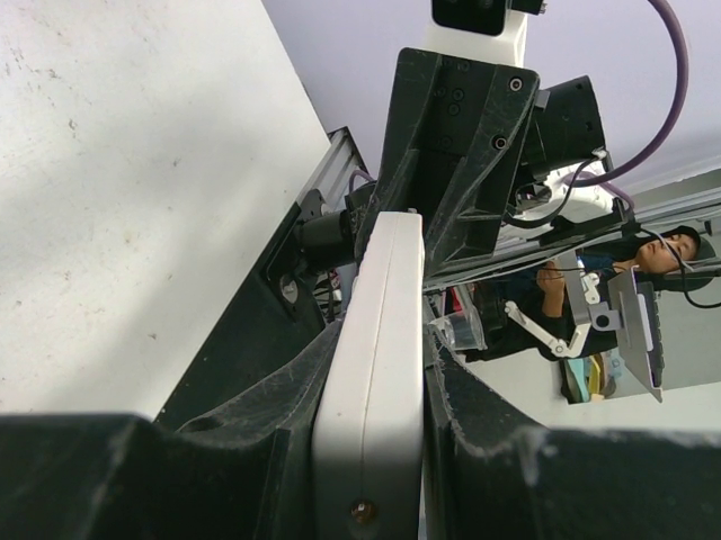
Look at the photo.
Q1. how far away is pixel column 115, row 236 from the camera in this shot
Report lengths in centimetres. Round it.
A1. I'd say 35 centimetres.

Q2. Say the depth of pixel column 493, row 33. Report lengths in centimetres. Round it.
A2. About 26 centimetres from the camera.

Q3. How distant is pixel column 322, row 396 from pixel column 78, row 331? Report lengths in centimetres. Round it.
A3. Somewhere around 27 centimetres.

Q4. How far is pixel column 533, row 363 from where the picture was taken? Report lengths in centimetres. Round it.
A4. 286 centimetres or so.

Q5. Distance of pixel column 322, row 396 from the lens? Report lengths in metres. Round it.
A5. 0.09 metres from the camera.

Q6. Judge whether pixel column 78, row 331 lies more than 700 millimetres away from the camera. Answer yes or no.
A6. no

